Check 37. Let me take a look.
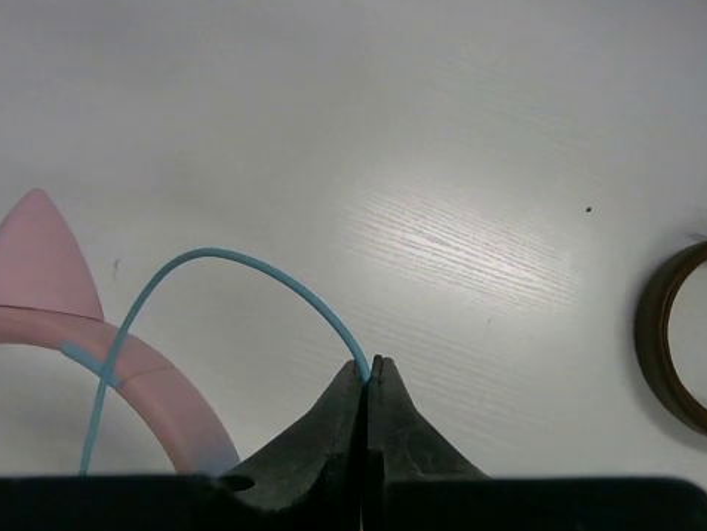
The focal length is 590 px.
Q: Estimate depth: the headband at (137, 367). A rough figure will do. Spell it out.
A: eighteen centimetres
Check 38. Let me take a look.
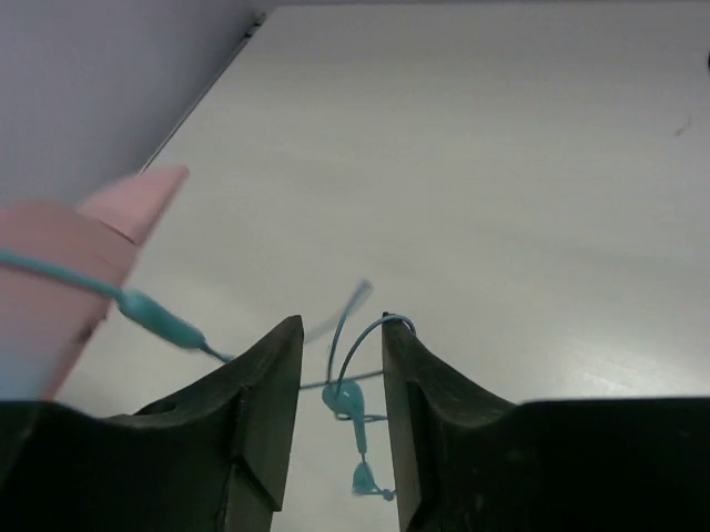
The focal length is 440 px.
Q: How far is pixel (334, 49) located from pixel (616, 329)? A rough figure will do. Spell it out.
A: fifty-four centimetres
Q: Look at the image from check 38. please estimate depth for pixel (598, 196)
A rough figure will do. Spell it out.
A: thirty-nine centimetres
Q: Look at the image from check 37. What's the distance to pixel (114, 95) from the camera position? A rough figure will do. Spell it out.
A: forty centimetres
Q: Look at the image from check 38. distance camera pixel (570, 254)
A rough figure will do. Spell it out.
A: thirty-eight centimetres
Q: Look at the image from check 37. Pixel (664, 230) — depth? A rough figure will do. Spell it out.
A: forty-two centimetres
